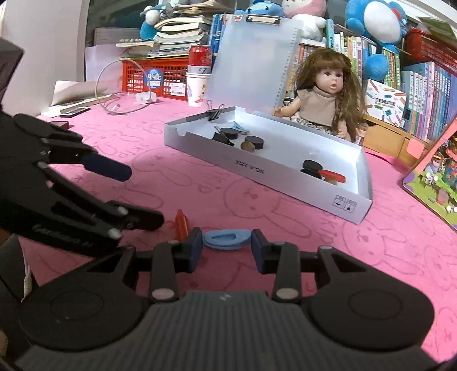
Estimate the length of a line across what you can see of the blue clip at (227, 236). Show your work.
Real size ≈ 1.6 cm
Edges: (227, 229), (227, 249)
Size in pixels = 249 - 229 = 20 px
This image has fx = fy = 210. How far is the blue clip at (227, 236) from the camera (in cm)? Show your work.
Distance = focal length · real size / size in pixels = 210 · 1.6 / 20 = 16.8 cm
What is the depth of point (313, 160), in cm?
34.6
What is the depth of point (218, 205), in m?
0.219
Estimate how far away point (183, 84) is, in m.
0.638
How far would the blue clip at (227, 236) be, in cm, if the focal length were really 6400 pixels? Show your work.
Distance = focal length · real size / size in pixels = 6400 · 1.6 / 20 = 512.0 cm
